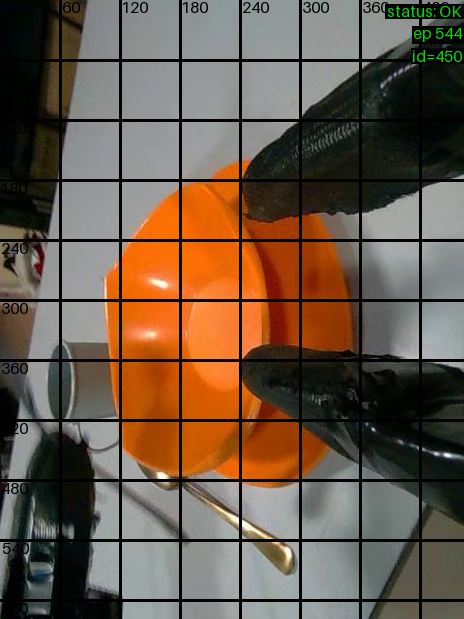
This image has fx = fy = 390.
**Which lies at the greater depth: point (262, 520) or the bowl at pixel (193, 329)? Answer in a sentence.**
In terms of distance to the camera, between point (262, 520) and the bowl at pixel (193, 329) the larger belongs to the bowl at pixel (193, 329).

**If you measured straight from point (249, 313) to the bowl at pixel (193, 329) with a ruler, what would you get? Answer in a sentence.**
Measured point to point, point (249, 313) and the bowl at pixel (193, 329) are 2.6 in apart.

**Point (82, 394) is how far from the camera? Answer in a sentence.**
Point (82, 394) sits 14.1 in from the camera.

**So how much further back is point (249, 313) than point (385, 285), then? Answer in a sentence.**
Relative to point (385, 285), point (249, 313) is further back by 2.5 in.

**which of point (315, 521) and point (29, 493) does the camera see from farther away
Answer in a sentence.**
Out of point (315, 521) and point (29, 493), the one further from the camera is point (315, 521).

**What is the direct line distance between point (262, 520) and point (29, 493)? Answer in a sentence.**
The straight-line distance between point (262, 520) and point (29, 493) is 7.1 in.

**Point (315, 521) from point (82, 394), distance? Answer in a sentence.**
In the real scene, point (315, 521) and point (82, 394) are separated by 8.9 in, point to point.

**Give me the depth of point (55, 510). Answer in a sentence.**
From where the picture was taken, point (55, 510) is about 5.9 in away.

